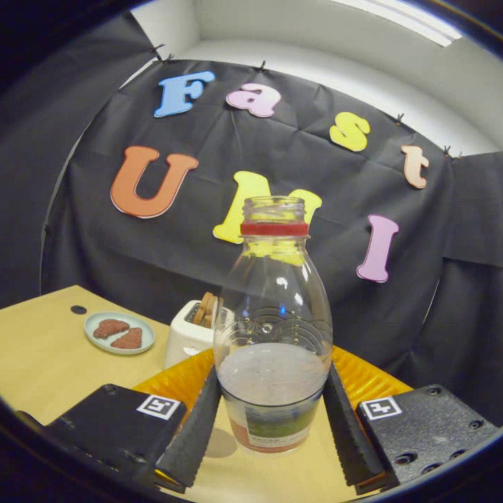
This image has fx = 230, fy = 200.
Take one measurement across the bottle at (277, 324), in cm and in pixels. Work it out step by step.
Actual size ≈ 5.4 cm
Edge pixels: (214, 324), (331, 324)
Size in the image = 331 − 214 = 117 px
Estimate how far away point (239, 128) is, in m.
0.765
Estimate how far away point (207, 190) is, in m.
0.748
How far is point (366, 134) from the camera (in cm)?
87.5
